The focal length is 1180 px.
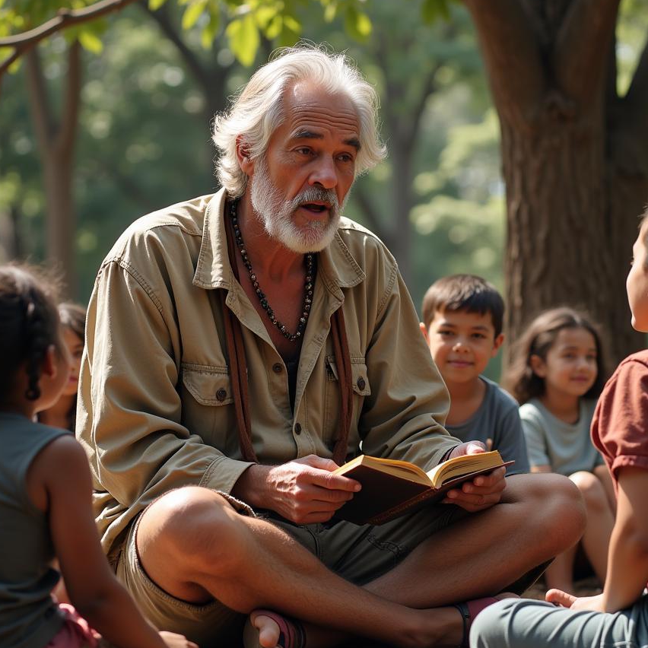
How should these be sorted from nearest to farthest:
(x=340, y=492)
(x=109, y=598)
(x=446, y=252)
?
1. (x=109, y=598)
2. (x=340, y=492)
3. (x=446, y=252)

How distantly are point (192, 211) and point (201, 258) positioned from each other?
0.88 ft

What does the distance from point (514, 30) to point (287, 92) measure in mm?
2231

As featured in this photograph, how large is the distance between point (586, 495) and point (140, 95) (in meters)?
22.9

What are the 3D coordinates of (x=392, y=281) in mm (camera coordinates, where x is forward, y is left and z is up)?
(4429, -258, 161)

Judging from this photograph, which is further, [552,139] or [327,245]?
[552,139]

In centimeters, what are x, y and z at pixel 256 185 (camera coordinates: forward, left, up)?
(424, 24, 50)

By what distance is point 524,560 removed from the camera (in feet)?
12.5

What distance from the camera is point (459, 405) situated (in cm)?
520

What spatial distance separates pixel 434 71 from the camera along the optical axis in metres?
23.0

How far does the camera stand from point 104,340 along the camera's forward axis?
3764 mm

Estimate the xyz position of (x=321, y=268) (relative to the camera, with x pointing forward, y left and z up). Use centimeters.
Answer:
(430, 1, 20)

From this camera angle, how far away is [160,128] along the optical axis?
88.1 ft

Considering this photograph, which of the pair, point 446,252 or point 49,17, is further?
point 446,252

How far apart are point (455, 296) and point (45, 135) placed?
8.62 m

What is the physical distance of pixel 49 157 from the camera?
12.8m

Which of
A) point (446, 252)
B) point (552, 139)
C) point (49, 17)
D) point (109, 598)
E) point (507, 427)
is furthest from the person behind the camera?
point (446, 252)

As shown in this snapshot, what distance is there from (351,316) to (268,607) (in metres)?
1.16

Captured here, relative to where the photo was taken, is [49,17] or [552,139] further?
[49,17]

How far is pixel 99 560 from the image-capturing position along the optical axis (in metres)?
2.77

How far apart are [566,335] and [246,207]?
2.10m

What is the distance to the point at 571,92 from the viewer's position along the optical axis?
20.5 feet

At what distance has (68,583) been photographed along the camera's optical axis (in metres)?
2.77
